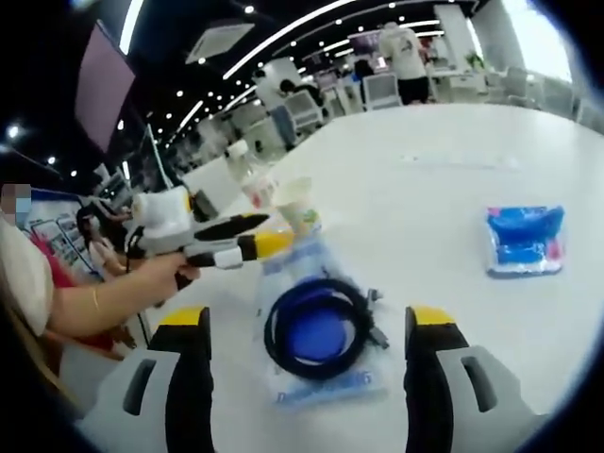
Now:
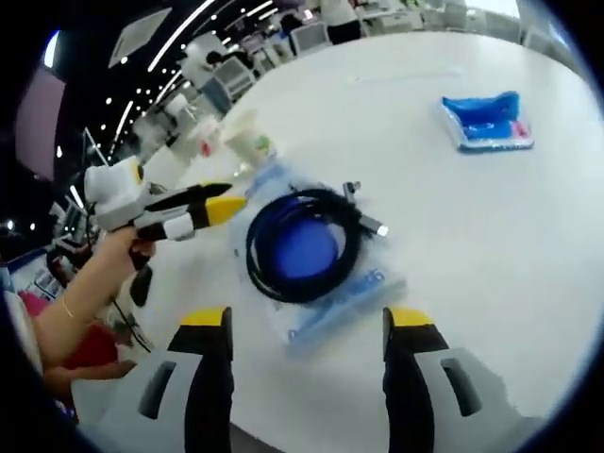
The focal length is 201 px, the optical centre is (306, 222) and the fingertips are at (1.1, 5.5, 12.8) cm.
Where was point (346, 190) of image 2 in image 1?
[370, 296]
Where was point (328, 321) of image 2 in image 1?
[314, 401]
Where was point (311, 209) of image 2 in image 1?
[334, 302]
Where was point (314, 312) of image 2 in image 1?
[305, 387]
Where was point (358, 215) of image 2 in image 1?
[371, 325]
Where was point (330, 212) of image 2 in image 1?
[349, 311]
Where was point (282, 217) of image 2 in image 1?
[307, 301]
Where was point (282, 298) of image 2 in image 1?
[283, 367]
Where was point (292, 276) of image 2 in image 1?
[297, 353]
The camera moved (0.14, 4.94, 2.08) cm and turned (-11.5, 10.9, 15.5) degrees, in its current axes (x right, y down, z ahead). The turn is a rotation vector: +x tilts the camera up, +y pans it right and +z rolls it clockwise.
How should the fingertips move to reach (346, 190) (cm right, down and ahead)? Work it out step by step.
In image 1: (370, 296)
Lens distortion: too large to triangulate
Estimated depth ≈ 18.0 cm
Right of the camera ≈ 3.7 cm
Down from the camera ≈ -3.0 cm
Offset = (right, down, depth) - fingertips = (3.7, -3.0, 18.0) - (1.1, 5.5, 12.8) = (2.6, -8.5, 5.2) cm
Would the fingertips close on that exact spot? no
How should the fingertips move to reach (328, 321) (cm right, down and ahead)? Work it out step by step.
In image 1: (314, 401)
Lens distortion: too large to triangulate
Estimated depth ≈ 12.8 cm
Right of the camera ≈ 1.5 cm
Down from the camera ≈ 6.9 cm
Offset = (right, down, depth) - fingertips = (1.5, 6.9, 12.8) - (1.1, 5.5, 12.8) = (0.4, 1.4, 0.0) cm
Would the fingertips close on that exact spot? maybe
